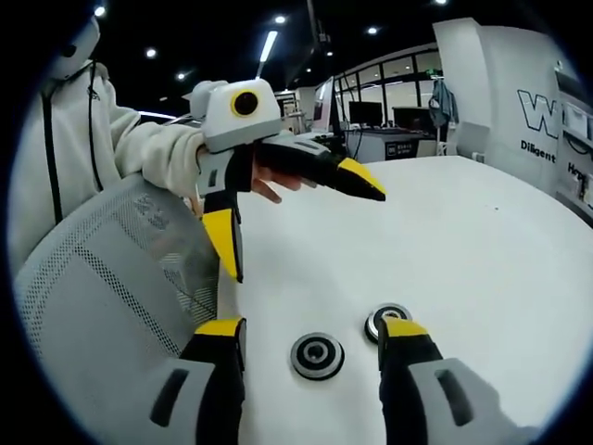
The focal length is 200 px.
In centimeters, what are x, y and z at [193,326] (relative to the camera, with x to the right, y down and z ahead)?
(-13.4, 11.7, 18.3)

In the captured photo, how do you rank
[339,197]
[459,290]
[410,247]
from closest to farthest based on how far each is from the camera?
[459,290], [410,247], [339,197]

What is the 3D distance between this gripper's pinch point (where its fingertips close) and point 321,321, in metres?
0.06

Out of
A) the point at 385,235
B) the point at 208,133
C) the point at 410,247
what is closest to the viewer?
the point at 208,133

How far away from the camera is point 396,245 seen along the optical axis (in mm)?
265

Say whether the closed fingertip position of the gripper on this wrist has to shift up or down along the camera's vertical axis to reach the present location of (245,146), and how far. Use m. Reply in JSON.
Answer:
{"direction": "up", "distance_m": 0.142}

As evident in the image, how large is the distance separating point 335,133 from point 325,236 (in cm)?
58.3

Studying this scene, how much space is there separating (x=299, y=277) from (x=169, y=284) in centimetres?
16.4

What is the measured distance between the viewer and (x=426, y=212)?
0.33m

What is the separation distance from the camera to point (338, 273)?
0.23 m

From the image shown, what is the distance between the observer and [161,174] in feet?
0.70

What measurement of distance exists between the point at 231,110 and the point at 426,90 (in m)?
3.71

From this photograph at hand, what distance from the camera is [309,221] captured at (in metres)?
0.36

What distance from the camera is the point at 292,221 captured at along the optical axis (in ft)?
1.21

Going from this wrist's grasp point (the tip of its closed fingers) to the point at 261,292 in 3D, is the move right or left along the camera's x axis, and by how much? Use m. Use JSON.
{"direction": "left", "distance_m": 0.057}

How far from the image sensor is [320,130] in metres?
0.77

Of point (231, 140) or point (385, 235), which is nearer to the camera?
point (231, 140)

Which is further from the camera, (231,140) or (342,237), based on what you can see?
(342,237)

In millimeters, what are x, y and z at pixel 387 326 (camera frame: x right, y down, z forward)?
(44, 54, 91)

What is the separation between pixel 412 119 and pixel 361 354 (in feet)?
9.20

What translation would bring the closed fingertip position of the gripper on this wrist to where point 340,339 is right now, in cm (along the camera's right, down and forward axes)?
(2.7, 4.1, 3.3)

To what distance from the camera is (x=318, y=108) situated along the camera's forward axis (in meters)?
0.81

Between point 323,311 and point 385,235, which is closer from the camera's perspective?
point 323,311

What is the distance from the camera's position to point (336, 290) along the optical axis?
0.698 feet

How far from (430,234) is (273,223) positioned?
0.28 metres

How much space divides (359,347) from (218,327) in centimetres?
12.4

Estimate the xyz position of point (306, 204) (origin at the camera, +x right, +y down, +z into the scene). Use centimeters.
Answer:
(0.0, -5.2, 42.6)
